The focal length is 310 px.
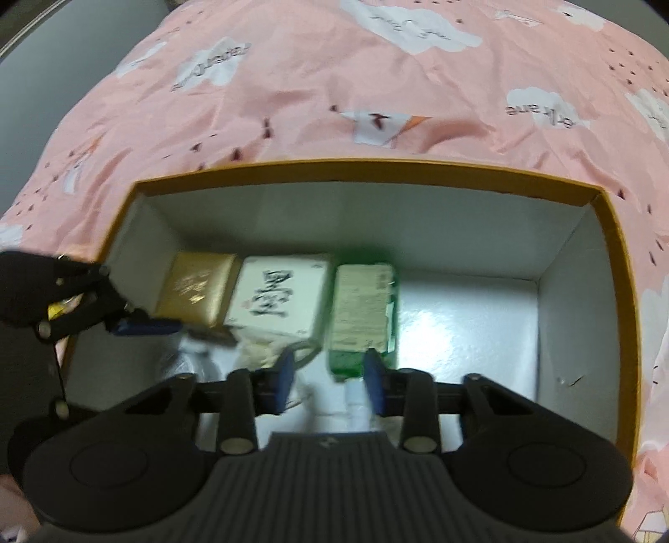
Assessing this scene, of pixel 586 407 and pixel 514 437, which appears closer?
pixel 514 437

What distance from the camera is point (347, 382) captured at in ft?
0.65

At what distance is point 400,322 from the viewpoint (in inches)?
8.81

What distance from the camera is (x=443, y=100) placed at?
318 mm

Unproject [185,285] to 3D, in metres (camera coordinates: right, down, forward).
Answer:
(-0.114, 0.002, 0.227)

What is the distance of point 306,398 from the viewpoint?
0.22 m

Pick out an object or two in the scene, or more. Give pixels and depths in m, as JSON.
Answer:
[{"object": "white box", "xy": [278, 299], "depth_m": 0.223}, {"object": "pink bedsheet", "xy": [376, 84], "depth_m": 0.335}, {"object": "gold box", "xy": [197, 288], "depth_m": 0.224}, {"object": "open cardboard box", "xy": [586, 267], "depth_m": 0.134}, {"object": "green bottle", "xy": [362, 318], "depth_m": 0.204}]

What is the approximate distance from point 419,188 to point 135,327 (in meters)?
0.18

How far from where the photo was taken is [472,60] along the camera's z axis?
1.154ft

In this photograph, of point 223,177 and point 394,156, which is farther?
point 394,156

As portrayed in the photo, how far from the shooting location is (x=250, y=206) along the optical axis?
7.73 inches

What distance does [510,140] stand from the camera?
0.30 meters

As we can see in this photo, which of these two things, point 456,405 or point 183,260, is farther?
point 183,260

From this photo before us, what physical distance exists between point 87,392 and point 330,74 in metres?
0.42

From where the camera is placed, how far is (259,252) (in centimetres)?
25.3

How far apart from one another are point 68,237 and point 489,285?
20.00 inches

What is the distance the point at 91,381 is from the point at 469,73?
0.55m

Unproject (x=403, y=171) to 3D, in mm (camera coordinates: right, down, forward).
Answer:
(36, -55, 146)
